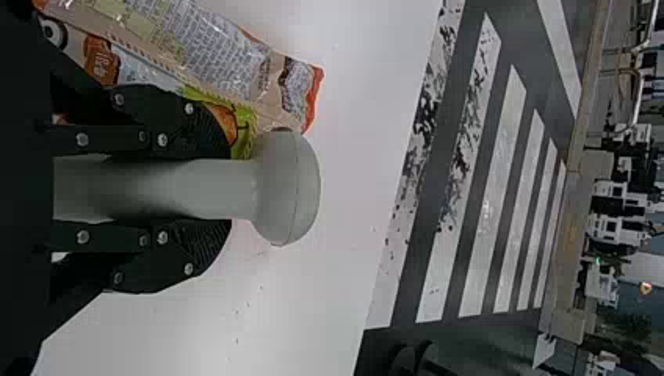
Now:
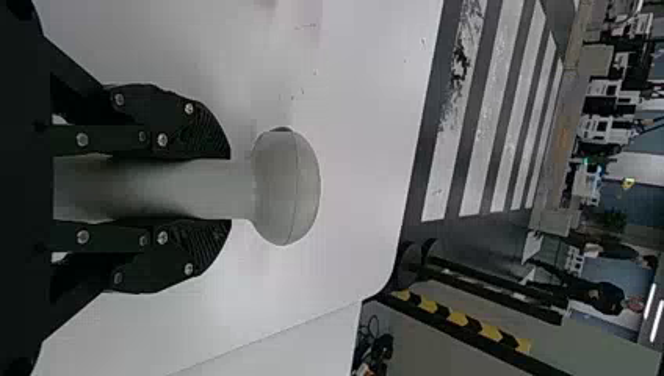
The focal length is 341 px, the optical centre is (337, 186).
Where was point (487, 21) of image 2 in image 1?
[486, 131]
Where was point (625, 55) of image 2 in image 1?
[628, 160]
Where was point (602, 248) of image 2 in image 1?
[618, 359]
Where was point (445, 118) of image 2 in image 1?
[443, 219]
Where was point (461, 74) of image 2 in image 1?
[460, 178]
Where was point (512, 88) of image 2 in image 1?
[514, 189]
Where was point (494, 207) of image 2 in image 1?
[497, 307]
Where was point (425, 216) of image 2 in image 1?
[420, 317]
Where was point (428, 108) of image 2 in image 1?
[426, 210]
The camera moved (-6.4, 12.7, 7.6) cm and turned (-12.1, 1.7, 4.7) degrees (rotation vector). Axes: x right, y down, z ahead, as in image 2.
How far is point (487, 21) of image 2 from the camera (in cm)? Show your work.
Match in image 1: (486, 131)
Lens distortion: small
Without the rotation = (486, 131) rotated by (12.1, -1.7, -4.7) degrees = (475, 42)
Disparity in y = 42 - 21 = 21 px
Pixels from centre = 42 - 186 = -144 px
Depth = (focal length * move down - pixels from centre * move ahead) / disparity = (341 * 12.7 - (-144) * 7.6) / 21 = (4330.7 - (-1094.4)) / 21 = 5425.1 / 21 = 258.3 cm
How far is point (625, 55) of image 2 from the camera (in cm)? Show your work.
Match in image 1: (628, 160)
Lens distortion: small
Without the rotation = (628, 160) rotated by (12.1, -1.7, -4.7) degrees = (618, 63)
Disparity in y = 63 - 55 = 8 px, too small to triangulate
Depth by eye ~ 687.3 cm
